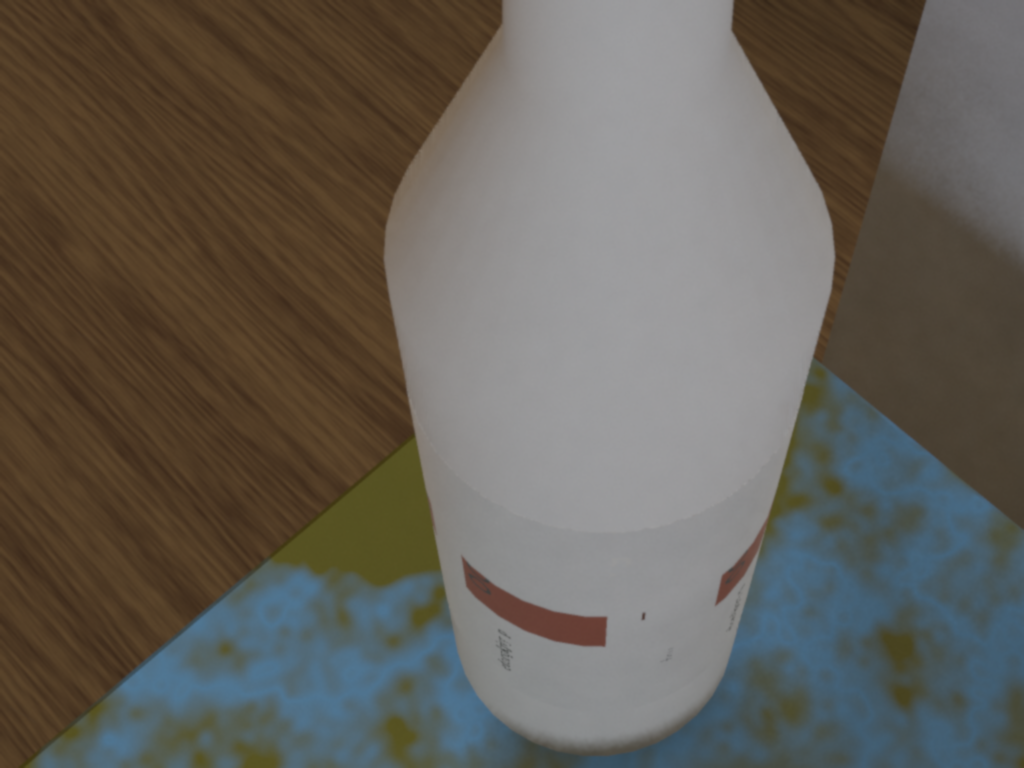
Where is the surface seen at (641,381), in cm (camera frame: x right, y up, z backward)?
(2.0, 0.0, -24.4)

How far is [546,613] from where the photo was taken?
32.5 cm

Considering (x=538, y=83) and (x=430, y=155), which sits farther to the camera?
(x=430, y=155)

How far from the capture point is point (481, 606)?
34.6 centimetres

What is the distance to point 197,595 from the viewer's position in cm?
129.6

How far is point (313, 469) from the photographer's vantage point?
1346mm

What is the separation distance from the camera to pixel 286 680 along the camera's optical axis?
0.43m

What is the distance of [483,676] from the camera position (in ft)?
1.30

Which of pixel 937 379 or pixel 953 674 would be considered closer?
pixel 953 674

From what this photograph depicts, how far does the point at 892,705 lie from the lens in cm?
41.9

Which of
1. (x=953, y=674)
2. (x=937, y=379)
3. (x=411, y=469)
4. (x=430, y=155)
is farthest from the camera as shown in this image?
(x=937, y=379)

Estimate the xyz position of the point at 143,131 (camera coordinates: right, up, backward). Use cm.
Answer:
(-35.2, 24.1, -152.0)

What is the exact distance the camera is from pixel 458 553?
331 millimetres

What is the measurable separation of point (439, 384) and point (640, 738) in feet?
0.58

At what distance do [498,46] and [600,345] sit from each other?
4.7 cm

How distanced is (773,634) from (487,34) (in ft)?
3.97

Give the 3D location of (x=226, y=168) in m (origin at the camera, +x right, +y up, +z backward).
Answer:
(-0.268, 0.203, -1.496)

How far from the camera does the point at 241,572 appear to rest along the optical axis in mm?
1304

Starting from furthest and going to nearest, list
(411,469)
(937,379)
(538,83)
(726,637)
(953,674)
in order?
(937,379), (411,469), (953,674), (726,637), (538,83)

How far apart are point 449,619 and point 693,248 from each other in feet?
0.73

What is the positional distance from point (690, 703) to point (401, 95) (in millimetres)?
1193

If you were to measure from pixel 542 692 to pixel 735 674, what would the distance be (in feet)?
0.24

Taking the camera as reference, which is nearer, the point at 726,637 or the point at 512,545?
the point at 512,545
